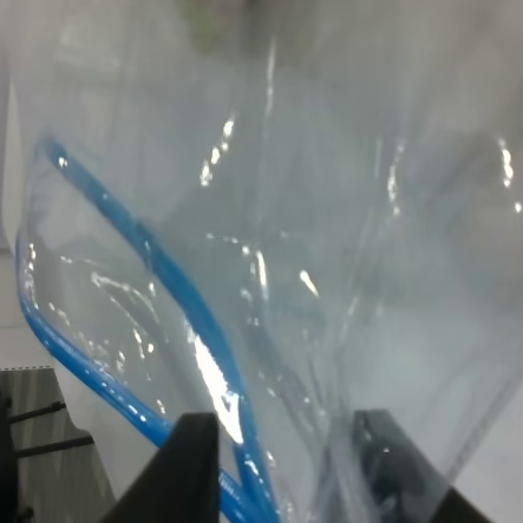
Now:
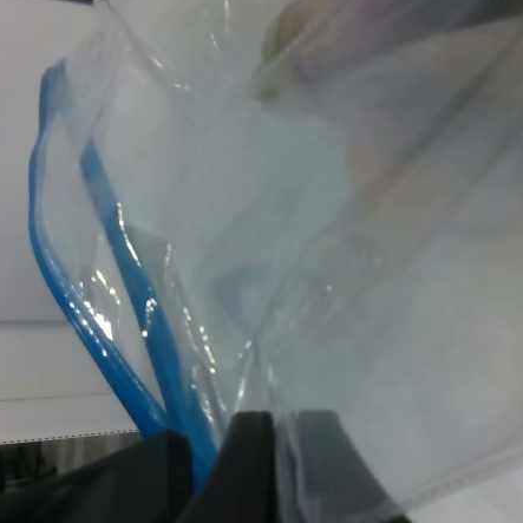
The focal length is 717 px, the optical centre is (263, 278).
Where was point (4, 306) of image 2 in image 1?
out of view
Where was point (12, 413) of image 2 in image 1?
out of view
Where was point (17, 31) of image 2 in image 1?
out of view
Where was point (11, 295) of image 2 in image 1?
out of view
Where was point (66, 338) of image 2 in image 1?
out of view
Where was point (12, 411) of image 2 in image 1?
out of view
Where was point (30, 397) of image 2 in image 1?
out of view
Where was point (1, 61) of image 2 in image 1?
out of view
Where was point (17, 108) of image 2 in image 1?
out of view
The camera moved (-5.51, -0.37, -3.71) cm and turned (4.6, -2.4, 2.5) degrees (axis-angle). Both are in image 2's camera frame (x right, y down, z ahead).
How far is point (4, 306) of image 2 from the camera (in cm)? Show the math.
In image 1: out of view, so can't triangulate
Estimated depth ≈ 92.0 cm
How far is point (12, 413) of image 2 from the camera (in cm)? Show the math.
In image 1: out of view, so can't triangulate
Estimated depth ≈ 139.7 cm
